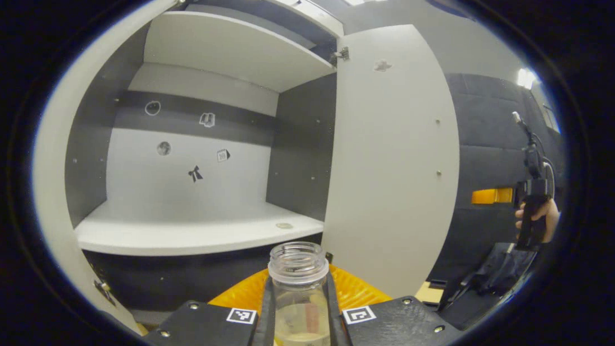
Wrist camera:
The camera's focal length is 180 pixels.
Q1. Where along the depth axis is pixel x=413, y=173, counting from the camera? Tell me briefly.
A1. The depth of pixel x=413, y=173 is 0.266 m.

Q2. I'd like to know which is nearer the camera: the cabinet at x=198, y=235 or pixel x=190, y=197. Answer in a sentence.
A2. Comparing the cabinet at x=198, y=235 with pixel x=190, y=197, the nearer to the camera is the cabinet at x=198, y=235.

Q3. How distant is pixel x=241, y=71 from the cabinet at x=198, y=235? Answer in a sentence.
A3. Measured in 3D, the distance from the cabinet at x=198, y=235 to pixel x=241, y=71 is 0.501 m.

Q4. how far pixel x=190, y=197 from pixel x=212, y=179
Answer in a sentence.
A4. Pixel x=212, y=179 lies at a distance from pixel x=190, y=197 of about 0.089 m.

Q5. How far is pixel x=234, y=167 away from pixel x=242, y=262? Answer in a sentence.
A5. The segment joining pixel x=234, y=167 and pixel x=242, y=262 has a length of 0.338 m.

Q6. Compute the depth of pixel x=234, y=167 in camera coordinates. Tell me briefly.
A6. In camera coordinates, pixel x=234, y=167 has a depth of 0.502 m.

